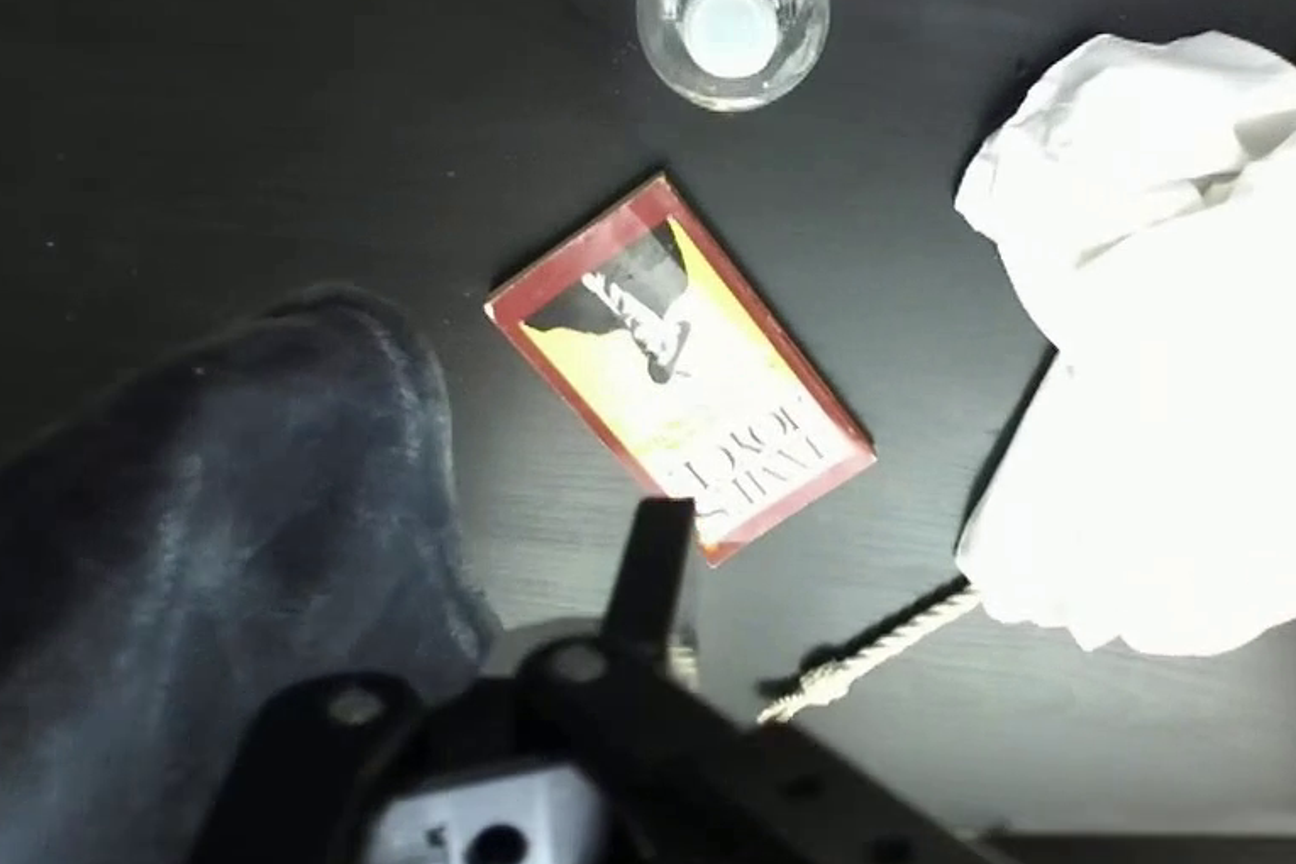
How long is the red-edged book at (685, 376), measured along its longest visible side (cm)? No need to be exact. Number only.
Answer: 19
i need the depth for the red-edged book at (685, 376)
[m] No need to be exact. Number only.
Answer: 0.64
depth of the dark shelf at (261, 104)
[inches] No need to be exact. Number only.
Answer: 23
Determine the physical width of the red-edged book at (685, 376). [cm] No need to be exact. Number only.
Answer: 11
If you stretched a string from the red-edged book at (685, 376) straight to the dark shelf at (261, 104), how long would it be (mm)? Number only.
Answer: 236
